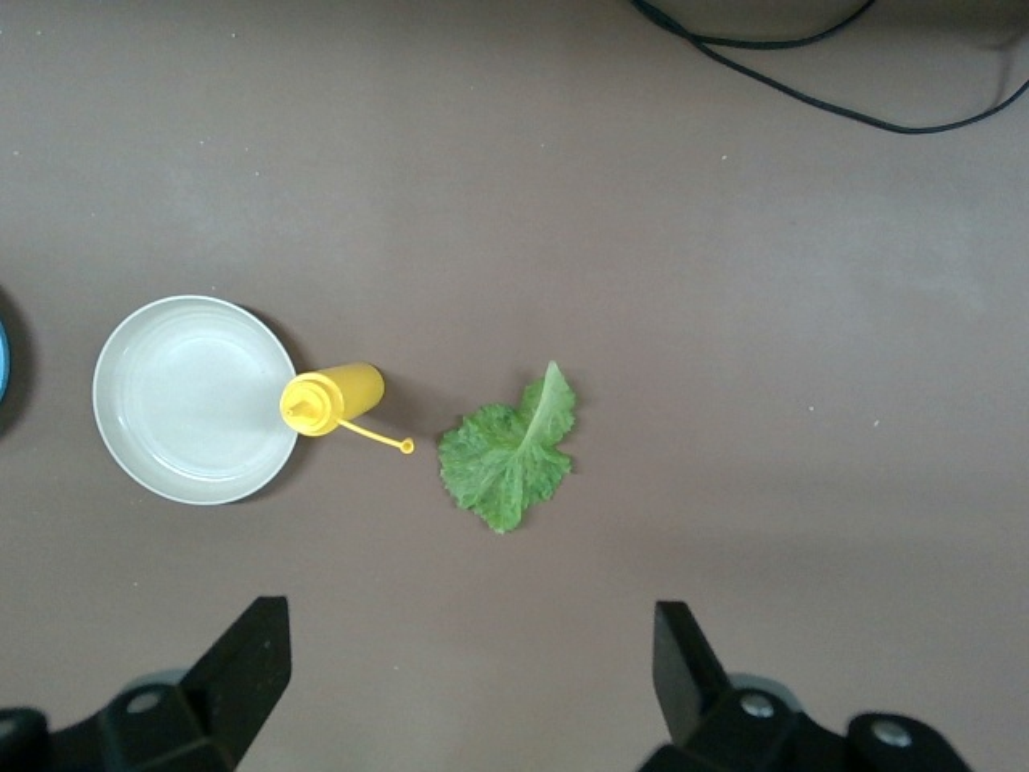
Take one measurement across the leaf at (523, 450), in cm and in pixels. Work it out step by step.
Real size ≈ 13.9 cm
Edge pixels: (453, 496), (573, 419)
Size in pixels = √((573 − 453)² + (496 − 419)²) = 143 px
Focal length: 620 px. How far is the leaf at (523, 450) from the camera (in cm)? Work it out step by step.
Distance = focal length × real size ÷ size in pixels = 620 × 13.9 ÷ 143 = 60.3 cm
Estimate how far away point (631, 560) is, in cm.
61.6
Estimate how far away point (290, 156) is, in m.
0.576
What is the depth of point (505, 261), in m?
0.584
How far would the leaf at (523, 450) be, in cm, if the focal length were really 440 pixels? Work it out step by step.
Distance = focal length × real size ÷ size in pixels = 440 × 13.9 ÷ 143 = 42.8 cm
